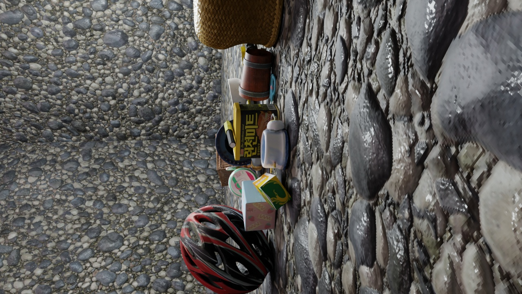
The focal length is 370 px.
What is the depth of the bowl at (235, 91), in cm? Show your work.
Edge pixels: (235, 77), (240, 104)
Real size ≈ 8.8 cm
Size in pixels = sqrt((240 - 235)^2 + (104 - 77)^2) = 27 px
Depth = focal length * real size / size in pixels = 370 * 8.8 / 27 = 120.6 cm
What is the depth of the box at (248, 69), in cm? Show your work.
Edge pixels: (250, 44), (250, 101)
Real size ≈ 18.9 cm
Size in pixels = 101 - 44 = 57 px
Depth = focal length * real size / size in pixels = 370 * 18.9 / 57 = 122.7 cm
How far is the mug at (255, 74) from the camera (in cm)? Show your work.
Edge pixels: (259, 49), (253, 101)
Real size ≈ 13.4 cm
Size in pixels = sqrt((259 - 253)^2 + (101 - 49)^2) = 52 px
Depth = focal length * real size / size in pixels = 370 * 13.4 / 52 = 95.3 cm
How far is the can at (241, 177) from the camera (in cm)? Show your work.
Edge pixels: (250, 169), (231, 191)
Real size ≈ 9.0 cm
Size in pixels = sqrt((250 - 231)^2 + (191 - 169)^2) = 29 px
Depth = focal length * real size / size in pixels = 370 * 9.0 / 29 = 114.8 cm
